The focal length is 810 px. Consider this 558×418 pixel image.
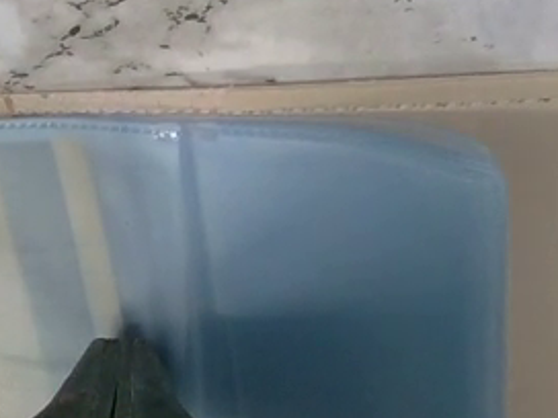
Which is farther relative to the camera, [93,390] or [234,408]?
[234,408]

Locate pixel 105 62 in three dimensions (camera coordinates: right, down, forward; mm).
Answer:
(-28, -24, 131)

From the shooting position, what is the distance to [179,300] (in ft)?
0.456

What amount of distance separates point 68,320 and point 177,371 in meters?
0.024

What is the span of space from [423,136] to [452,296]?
0.078 feet

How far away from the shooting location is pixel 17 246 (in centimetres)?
14.7

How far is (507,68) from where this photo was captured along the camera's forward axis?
109 millimetres

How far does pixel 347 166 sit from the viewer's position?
120mm

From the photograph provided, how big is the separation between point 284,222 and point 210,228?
0.043 ft

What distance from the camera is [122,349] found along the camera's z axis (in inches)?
5.26

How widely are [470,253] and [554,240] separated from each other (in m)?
0.011

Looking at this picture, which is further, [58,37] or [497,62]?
[58,37]

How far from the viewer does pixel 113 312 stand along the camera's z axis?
14.5 centimetres

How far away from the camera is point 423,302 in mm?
122

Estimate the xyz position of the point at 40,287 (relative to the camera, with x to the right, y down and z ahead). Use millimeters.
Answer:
(-45, 15, 149)

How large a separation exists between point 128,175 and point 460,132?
54 mm

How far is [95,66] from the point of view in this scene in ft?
0.433

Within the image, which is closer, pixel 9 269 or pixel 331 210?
pixel 331 210

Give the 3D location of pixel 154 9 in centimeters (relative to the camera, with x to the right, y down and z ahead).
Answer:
(-1.9, -3.1, 12.5)

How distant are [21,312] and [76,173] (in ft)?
0.112

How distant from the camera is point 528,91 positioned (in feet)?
0.358
